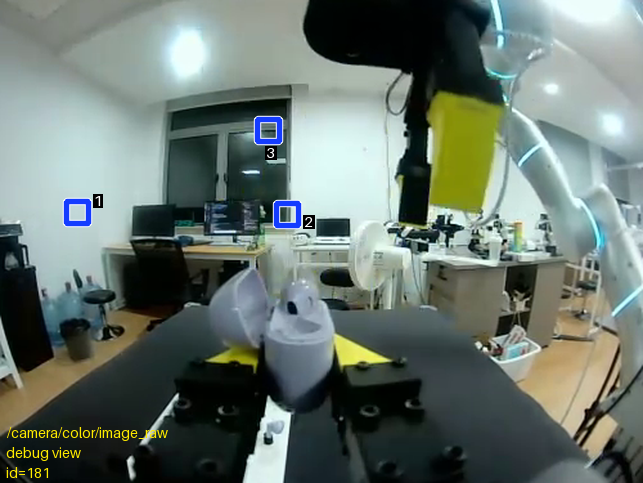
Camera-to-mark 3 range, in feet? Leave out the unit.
9.6
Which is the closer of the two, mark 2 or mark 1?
mark 1
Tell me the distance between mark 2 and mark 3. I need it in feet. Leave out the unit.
3.4
